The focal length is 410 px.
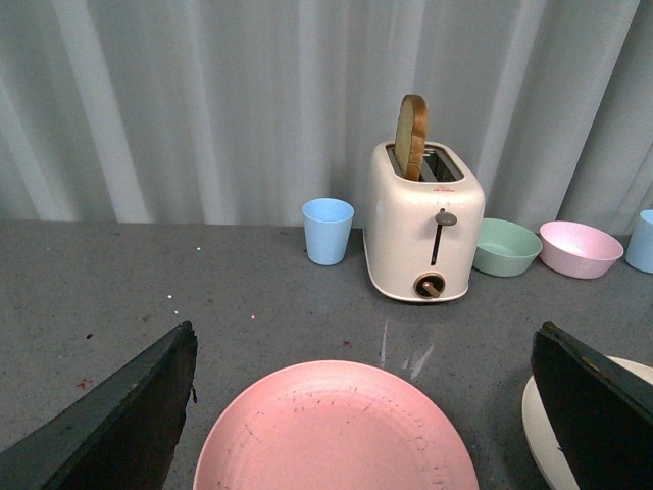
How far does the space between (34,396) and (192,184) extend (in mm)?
410

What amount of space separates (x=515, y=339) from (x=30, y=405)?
54.1cm

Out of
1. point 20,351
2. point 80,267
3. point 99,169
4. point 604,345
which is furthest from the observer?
point 99,169

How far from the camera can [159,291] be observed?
1.854 ft

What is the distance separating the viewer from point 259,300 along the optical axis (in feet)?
1.814

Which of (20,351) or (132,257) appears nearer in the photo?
(20,351)

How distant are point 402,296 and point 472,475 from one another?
24.5 cm

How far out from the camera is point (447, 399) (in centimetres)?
42.7

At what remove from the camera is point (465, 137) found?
0.672 m

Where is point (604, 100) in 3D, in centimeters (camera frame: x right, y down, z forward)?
(43.8, -23.7, 63.5)

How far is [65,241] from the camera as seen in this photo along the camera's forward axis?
26.75 inches

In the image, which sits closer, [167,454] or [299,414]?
[167,454]

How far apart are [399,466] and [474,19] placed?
0.590 m

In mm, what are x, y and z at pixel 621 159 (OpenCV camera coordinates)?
(487, -150, 663)

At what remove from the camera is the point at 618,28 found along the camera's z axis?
21.55 inches

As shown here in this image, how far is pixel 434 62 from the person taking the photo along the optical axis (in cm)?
61.8

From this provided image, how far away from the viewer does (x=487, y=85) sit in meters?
0.619

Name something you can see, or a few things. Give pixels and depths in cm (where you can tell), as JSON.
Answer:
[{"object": "pink plate", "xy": [337, 434], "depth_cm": 38.5}, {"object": "cream-beige plate", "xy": [540, 442]}]
